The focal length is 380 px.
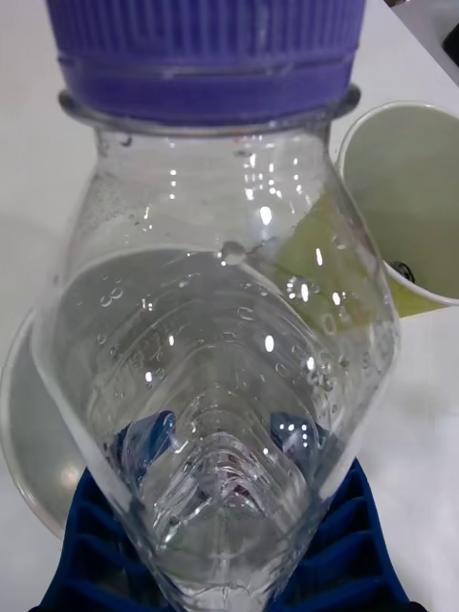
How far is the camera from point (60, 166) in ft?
1.679

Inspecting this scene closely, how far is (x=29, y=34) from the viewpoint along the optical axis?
56.1 cm

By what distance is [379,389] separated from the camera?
52.2 cm

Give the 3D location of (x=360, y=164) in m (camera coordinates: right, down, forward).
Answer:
(0.141, -0.153, 0.400)

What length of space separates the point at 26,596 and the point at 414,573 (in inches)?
17.60

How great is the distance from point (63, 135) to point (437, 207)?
0.502 meters

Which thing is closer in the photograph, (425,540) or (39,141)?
(425,540)

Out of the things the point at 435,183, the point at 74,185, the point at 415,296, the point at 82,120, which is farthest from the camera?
the point at 82,120

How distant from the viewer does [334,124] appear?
25.17 inches

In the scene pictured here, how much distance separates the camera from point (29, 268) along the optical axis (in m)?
0.467

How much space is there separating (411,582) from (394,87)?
2.598 ft

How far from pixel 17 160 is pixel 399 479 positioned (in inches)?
26.16

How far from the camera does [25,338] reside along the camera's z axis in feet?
0.756

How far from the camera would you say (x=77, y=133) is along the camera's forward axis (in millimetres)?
530

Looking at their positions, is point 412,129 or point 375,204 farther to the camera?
point 375,204

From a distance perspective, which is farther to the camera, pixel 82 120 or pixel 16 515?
pixel 82 120

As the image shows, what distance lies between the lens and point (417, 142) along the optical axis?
386 millimetres

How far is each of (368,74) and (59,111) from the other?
1.801ft

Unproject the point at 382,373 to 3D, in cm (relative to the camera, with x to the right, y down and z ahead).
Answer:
(21.9, 9.3, 52.9)

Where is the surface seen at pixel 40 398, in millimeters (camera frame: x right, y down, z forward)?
(-137, 66, 273)

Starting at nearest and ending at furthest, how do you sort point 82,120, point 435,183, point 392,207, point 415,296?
point 415,296 → point 435,183 → point 392,207 → point 82,120

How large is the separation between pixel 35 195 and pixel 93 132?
128 mm

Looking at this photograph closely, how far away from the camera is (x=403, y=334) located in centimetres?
55.4
